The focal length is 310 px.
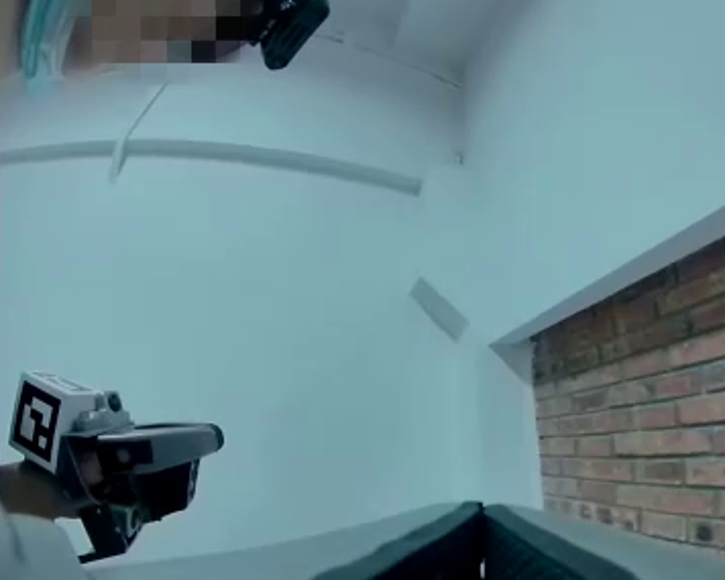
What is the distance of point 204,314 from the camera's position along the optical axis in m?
0.997

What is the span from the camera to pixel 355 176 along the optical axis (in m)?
1.300

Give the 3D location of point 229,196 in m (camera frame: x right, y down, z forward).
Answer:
(-0.496, -0.346, 1.197)

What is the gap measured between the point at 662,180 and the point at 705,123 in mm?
125

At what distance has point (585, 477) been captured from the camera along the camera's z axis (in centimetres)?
53.2

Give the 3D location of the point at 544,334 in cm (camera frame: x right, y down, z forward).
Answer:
(55.4, 12.5, 83.0)

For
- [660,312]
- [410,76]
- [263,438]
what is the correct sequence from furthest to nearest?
[410,76] → [263,438] → [660,312]

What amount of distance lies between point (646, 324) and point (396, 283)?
0.812m

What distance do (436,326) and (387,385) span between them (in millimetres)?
277

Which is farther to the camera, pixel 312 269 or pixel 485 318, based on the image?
pixel 312 269

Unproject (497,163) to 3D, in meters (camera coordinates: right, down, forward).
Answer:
(0.444, -0.467, 1.014)

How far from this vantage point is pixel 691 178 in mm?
307

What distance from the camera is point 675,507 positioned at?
279mm

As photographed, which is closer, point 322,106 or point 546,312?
point 546,312

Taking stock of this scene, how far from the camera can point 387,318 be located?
106.1cm

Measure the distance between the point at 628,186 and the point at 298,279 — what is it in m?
0.959

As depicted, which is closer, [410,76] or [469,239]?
[469,239]

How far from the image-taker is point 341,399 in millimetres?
924

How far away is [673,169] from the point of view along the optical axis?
0.343 meters

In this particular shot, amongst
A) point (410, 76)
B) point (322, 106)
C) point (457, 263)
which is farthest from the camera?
point (410, 76)

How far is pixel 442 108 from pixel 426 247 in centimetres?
90.9

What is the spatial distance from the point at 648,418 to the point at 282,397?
963 mm

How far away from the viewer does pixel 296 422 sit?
88.2 centimetres
